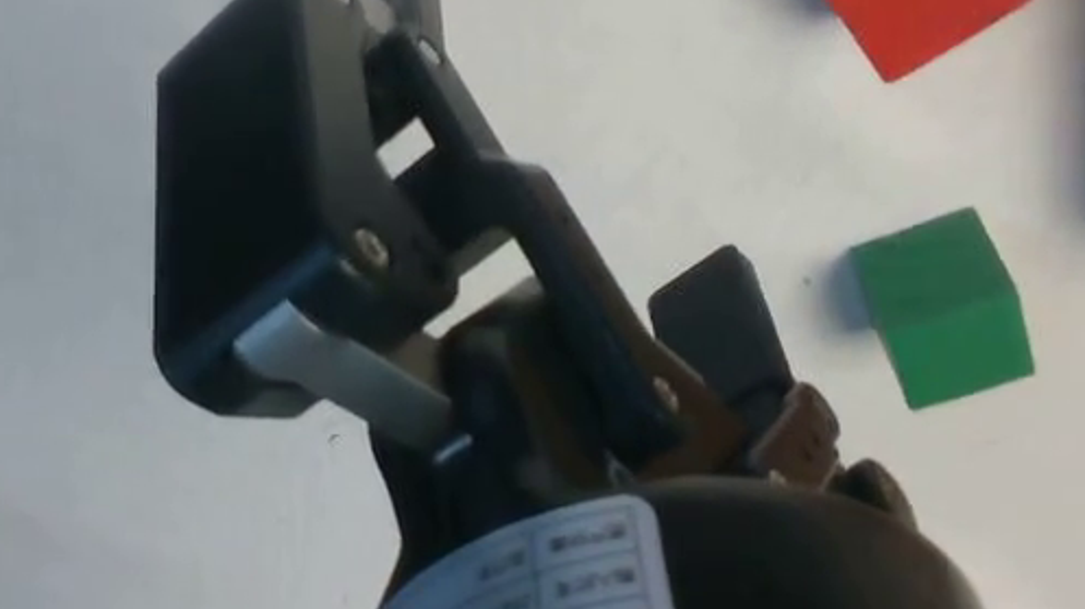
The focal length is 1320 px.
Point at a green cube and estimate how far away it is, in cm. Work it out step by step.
Location: (939, 289)
Edge pixels: (917, 225), (972, 391)
Span in pixels = √((972 - 917)² + (391 - 225)²) = 175 px
Real span ≈ 6.8 cm
Distance from the camera = focal length × real span / span in pixels = 1320 × 6.8 / 175 = 51.3 cm
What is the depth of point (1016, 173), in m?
0.515
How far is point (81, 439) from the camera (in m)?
0.613
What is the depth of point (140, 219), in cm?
52.5
